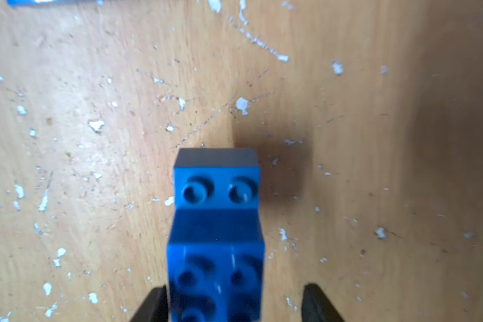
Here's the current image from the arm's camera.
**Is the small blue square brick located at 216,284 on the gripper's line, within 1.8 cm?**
Yes.

